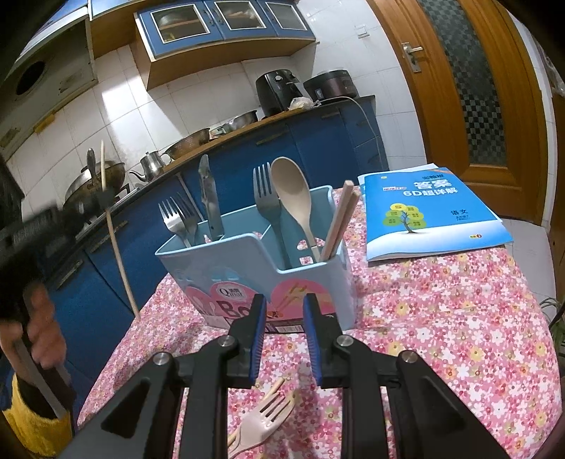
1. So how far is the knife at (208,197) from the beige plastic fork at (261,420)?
It comes to 216 mm.
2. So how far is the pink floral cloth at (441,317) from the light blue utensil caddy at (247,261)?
It comes to 171 mm.
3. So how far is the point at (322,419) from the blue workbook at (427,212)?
It comes to 278 mm.
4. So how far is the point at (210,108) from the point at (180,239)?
It comes to 1144 mm.
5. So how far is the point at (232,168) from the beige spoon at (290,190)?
It comes to 581 mm.
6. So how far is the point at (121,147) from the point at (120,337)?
It comes to 896 mm.
